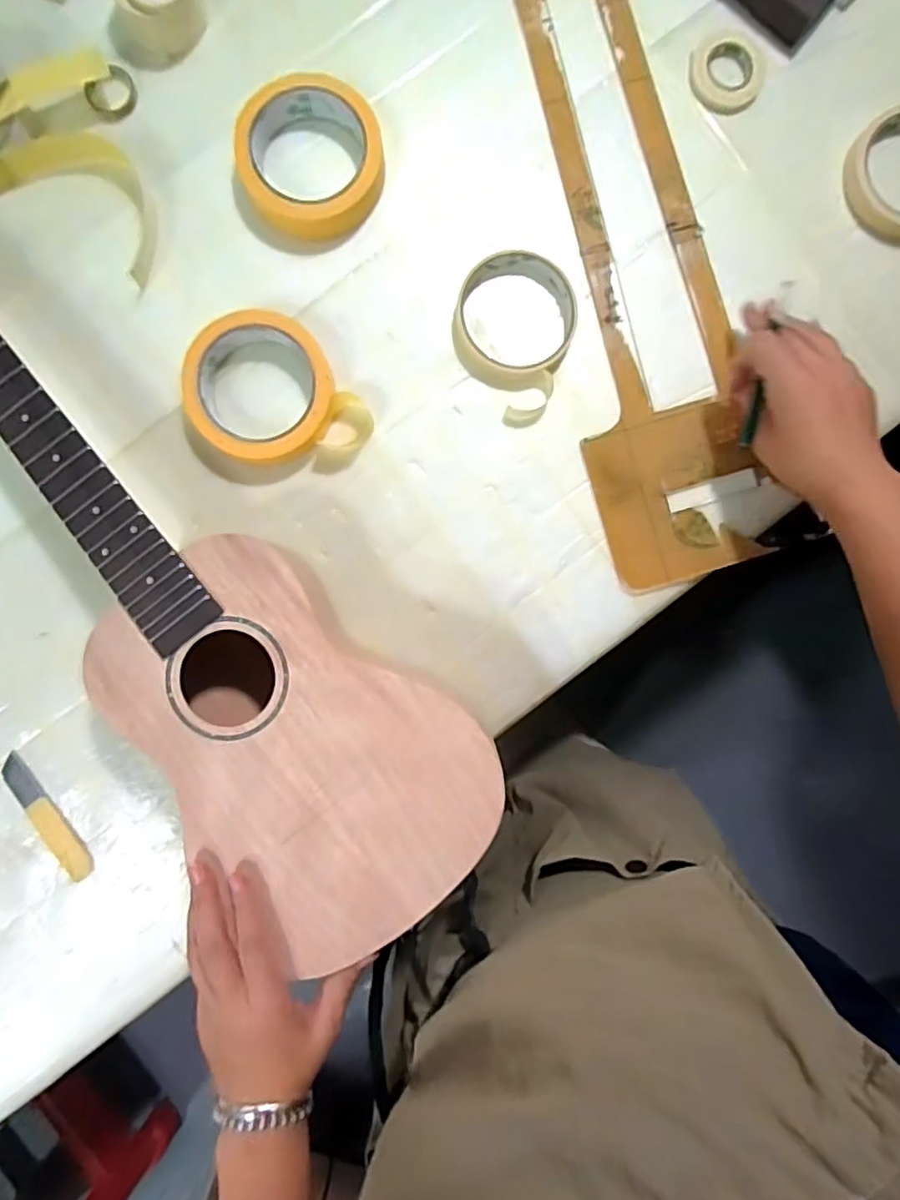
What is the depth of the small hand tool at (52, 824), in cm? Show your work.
Opposite edges: (5, 760), (87, 876)
Real size across the view ≈ 10.0 cm
Size in pixels = √((87 - 5)² + (876 - 760)²) = 142 px
Focal length ≈ 630 px
Distance = focal length × real size / size in pixels = 630 × 10.0 / 142 = 44.4 cm
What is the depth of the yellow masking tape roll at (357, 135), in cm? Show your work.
Opposite edges: (309, 72), (309, 248)
Real size across the view ≈ 11.9 cm
Size in pixels = 248 - 72 = 176 px
Distance = focal length × real size / size in pixels = 630 × 11.9 / 176 = 42.6 cm
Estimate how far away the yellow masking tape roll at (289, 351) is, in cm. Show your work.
Opposite edges: (182, 411), (371, 412)
Real size across the view ≈ 12.9 cm
Size in pixels = √((371 - 182)² + (412 - 411)²) = 189 px
Distance = focal length × real size / size in pixels = 630 × 12.9 / 189 = 43.0 cm
